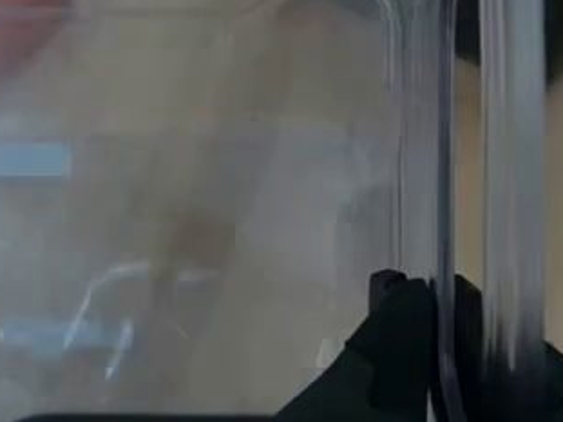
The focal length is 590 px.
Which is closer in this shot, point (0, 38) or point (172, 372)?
point (172, 372)

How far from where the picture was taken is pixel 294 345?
250 mm

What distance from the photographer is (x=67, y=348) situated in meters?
0.260

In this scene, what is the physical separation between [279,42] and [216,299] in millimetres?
129

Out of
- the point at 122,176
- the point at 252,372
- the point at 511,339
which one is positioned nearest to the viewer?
the point at 511,339

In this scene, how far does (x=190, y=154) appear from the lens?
281 millimetres

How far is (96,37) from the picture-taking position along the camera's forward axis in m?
0.306

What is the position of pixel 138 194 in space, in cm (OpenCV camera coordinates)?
(-6.2, -0.7, 27.8)

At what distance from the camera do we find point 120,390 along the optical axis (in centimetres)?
25.3

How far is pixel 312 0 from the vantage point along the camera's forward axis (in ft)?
0.981

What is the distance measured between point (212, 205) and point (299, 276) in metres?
0.051

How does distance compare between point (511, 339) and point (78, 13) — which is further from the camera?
point (78, 13)

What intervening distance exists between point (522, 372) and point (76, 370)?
226 mm

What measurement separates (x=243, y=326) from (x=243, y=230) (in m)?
0.042

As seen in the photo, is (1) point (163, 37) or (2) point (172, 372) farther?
(1) point (163, 37)

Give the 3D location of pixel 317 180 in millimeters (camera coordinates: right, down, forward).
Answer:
(17, -14, 271)

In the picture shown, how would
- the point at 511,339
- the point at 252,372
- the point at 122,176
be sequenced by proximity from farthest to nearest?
the point at 122,176 → the point at 252,372 → the point at 511,339

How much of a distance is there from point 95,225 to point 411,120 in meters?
0.151

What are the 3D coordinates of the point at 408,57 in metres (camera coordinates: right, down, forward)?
(0.062, -0.076, 0.282)

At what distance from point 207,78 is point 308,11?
61 mm

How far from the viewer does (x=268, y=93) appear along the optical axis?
0.287 m

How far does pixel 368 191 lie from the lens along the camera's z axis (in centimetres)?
26.6

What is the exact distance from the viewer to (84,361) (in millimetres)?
258
